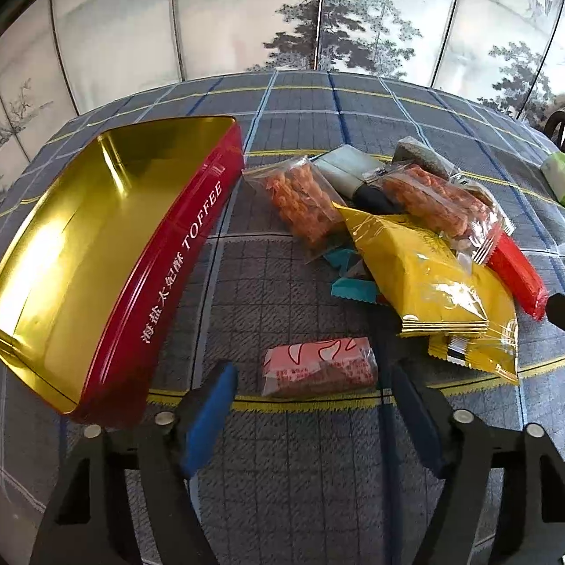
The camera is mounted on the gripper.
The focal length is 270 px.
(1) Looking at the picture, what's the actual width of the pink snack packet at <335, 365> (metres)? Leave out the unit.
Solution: 0.023
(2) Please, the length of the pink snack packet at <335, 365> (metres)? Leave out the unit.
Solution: 0.048
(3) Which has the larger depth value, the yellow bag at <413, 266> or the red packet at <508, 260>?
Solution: red packet
